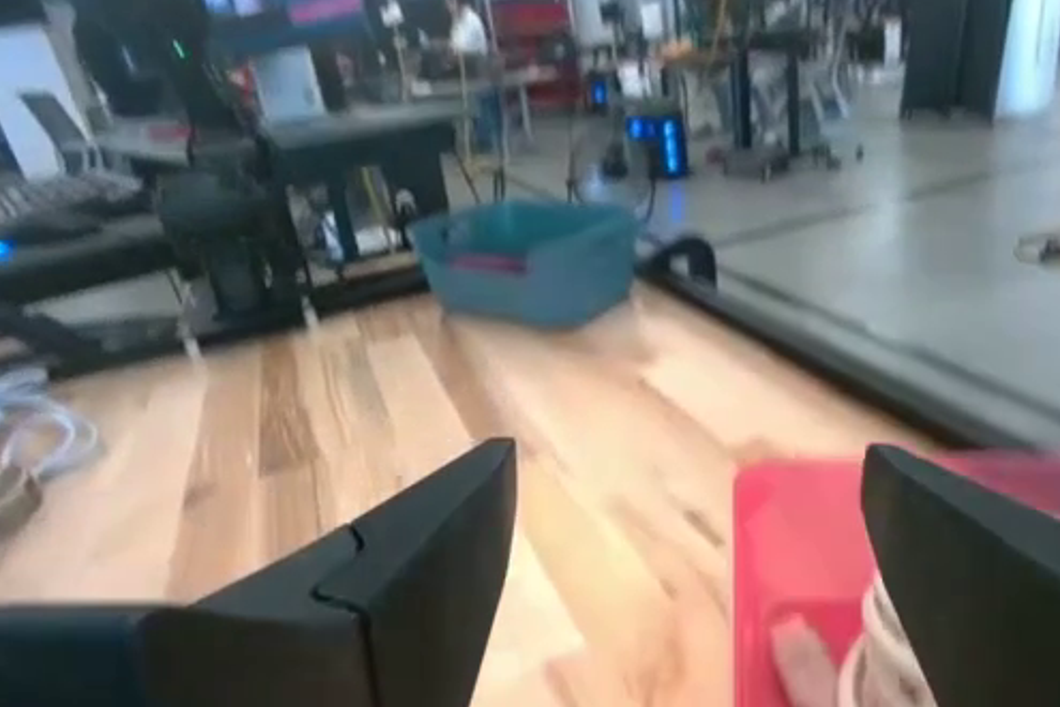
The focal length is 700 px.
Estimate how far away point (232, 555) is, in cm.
37.2
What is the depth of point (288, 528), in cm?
39.1
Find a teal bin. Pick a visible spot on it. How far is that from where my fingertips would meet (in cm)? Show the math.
Where the fingertips would meet: pixel (694, 468), depth ≈ 10.9 cm
Teal bin: pixel (551, 281), depth ≈ 58.5 cm
Ahead = object depth − fingertip depth = 58.5 − 10.9 = 47.6 cm
Right of the fingertips ≈ -7.4 cm
Down from the fingertips ≈ -7.6 cm
Distance = √(ahead² + right² + down²) = √(47.6² + (-7.4)² + (-7.6)²) = 48.8 cm
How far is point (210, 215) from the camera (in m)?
0.628
